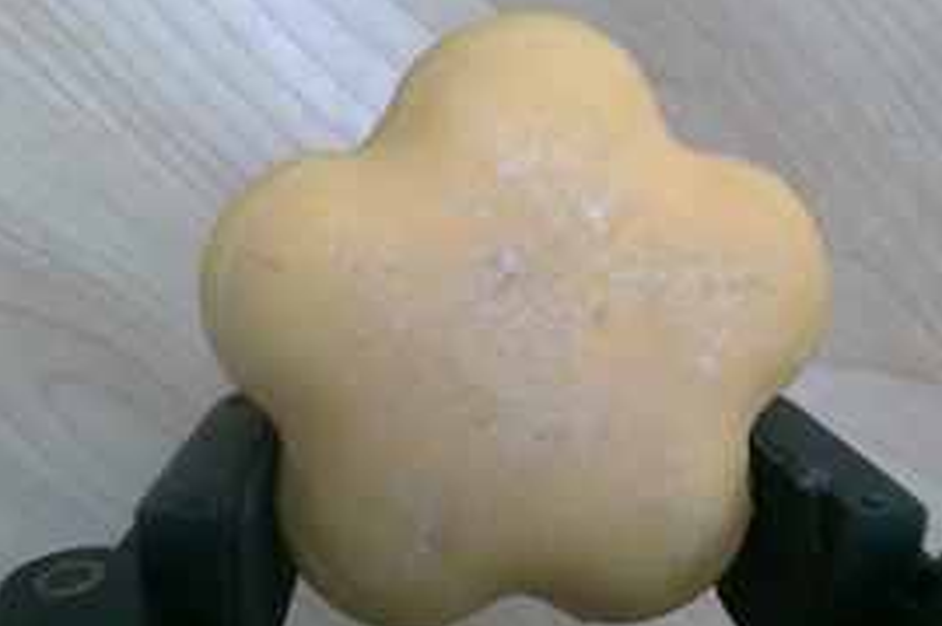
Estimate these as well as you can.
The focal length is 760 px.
Is the flower-shaped soap small enough across to fit a 4 cm opening? -> no
What distance is the flower-shaped soap from the camera at? -> Depth: 6.7 cm.
